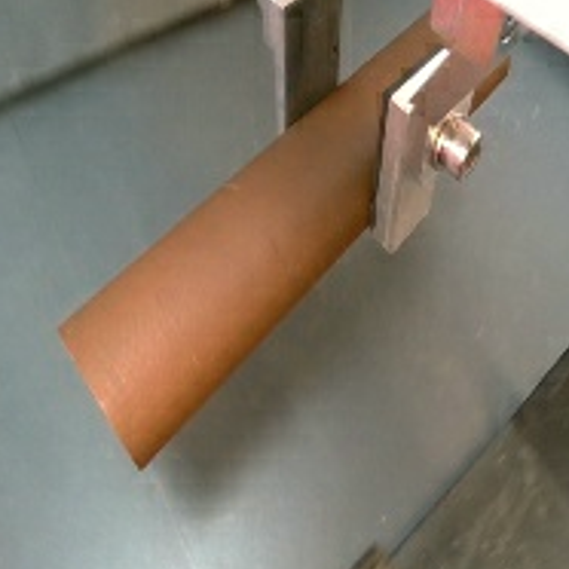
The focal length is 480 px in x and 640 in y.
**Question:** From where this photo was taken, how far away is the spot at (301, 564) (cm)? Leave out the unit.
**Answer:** 14.3

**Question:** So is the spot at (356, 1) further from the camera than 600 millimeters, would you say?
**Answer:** no

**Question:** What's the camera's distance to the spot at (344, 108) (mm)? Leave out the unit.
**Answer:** 148

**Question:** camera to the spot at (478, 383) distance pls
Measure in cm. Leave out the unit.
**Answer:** 16.5

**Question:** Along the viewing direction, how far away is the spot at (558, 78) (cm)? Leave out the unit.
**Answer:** 23.4

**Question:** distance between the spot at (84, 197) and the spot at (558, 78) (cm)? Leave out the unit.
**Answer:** 23.2

